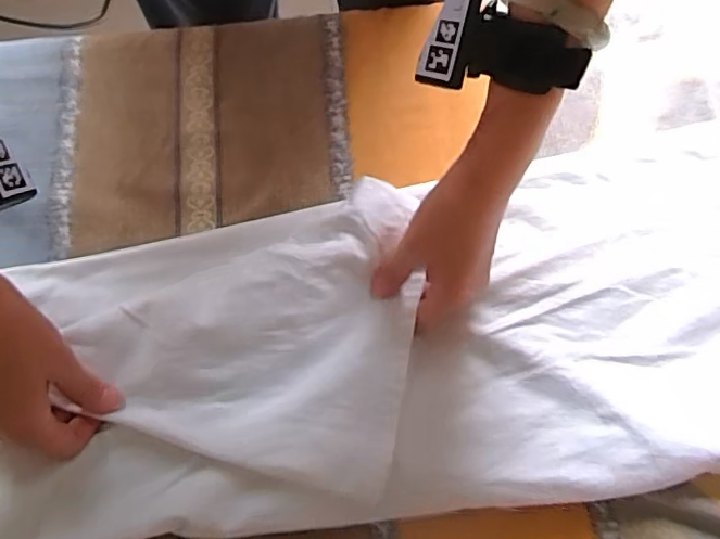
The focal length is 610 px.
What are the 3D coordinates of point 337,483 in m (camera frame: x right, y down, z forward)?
(-0.015, 0.133, 0.385)

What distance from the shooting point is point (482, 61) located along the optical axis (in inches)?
13.85

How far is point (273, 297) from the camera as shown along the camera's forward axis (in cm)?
41.7

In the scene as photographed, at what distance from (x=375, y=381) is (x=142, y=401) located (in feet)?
0.515

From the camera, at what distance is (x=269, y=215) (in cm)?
46.8

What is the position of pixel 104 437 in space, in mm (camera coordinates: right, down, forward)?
(-170, 111, 402)

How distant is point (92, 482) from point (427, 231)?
0.268 m

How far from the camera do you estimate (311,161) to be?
48.4 cm

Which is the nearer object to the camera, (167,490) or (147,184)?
(167,490)

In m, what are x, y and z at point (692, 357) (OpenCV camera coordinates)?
(0.227, 0.060, 0.428)

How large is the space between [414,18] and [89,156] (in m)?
0.296

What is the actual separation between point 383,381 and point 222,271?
13.6cm

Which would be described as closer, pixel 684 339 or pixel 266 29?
pixel 684 339

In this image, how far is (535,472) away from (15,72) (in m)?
0.511

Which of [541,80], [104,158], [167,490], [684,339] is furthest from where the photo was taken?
[104,158]

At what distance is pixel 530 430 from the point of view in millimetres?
405

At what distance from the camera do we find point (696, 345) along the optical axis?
43.0 centimetres

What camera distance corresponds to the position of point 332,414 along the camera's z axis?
1.317 ft

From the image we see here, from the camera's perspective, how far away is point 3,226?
1.454 ft

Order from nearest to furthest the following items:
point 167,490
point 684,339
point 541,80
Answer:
point 541,80 < point 167,490 < point 684,339

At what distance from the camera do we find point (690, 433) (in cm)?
40.2

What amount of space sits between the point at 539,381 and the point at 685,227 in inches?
6.53
